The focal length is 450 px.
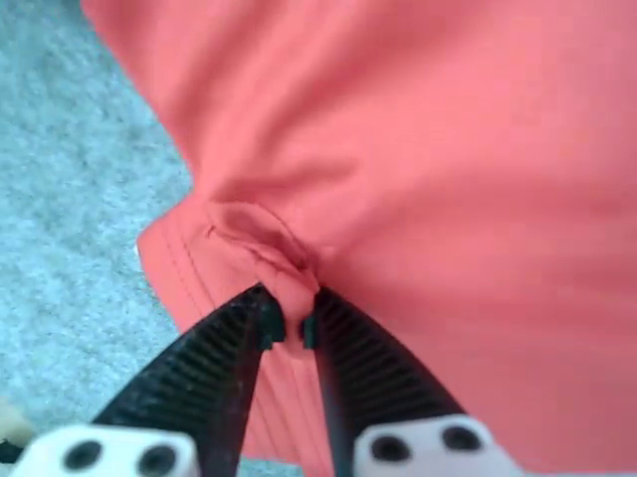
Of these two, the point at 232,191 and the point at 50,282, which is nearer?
the point at 232,191

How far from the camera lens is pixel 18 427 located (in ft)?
0.649

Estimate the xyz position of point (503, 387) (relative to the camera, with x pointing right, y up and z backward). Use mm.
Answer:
(63, -51, -149)

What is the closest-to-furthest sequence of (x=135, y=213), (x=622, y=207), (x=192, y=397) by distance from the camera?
(x=192, y=397)
(x=622, y=207)
(x=135, y=213)

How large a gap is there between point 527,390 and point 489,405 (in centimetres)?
1.4

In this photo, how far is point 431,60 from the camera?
0.347ft

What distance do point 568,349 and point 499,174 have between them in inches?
2.50

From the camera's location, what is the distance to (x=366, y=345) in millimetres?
103

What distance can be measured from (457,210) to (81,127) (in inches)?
4.20

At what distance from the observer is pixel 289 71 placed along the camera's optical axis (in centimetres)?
10.8

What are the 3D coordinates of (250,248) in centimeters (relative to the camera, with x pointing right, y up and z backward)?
(-1.8, -0.5, -13.0)

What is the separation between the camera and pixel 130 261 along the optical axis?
149mm

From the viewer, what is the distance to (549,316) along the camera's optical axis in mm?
134

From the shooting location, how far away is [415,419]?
8.2cm

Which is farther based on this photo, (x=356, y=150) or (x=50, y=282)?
(x=50, y=282)

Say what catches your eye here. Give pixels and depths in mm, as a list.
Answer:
- red shirt (448, 149): 114 mm

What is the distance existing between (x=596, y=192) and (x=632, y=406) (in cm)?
8.1

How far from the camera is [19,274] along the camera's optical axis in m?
0.156
